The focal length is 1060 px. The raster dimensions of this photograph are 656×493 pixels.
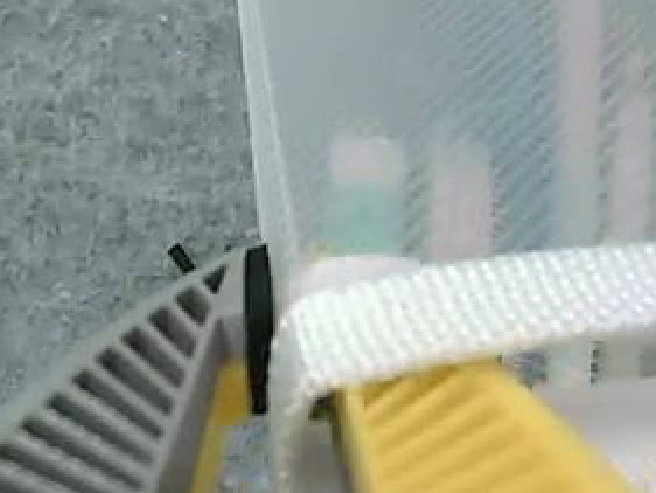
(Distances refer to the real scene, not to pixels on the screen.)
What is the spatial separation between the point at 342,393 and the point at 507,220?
0.153m

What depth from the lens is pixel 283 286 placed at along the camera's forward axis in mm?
129

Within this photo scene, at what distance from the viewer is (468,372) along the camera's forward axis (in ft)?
0.353

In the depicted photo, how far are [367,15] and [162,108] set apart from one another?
5.5 centimetres

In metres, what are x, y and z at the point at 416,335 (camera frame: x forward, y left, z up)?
(0.108, -0.009, -0.009)

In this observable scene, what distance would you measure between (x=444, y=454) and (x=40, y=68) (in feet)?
0.571

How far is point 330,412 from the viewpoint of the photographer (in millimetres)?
112

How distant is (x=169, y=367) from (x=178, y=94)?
147 mm

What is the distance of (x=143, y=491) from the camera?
0.091 meters

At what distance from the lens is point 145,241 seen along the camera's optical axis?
0.247 metres

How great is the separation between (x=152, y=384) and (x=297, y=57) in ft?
0.510

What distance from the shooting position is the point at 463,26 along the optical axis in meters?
0.257

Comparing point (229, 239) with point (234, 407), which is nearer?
point (234, 407)

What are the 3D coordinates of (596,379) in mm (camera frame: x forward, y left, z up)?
(122, -30, -15)

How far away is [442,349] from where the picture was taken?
10.8 centimetres

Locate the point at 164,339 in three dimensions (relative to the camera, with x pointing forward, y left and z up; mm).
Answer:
(115, 17, -10)

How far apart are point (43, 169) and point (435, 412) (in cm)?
16.2

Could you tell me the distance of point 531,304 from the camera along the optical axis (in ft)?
0.365

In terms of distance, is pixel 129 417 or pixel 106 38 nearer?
pixel 129 417

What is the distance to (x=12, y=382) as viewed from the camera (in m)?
0.241
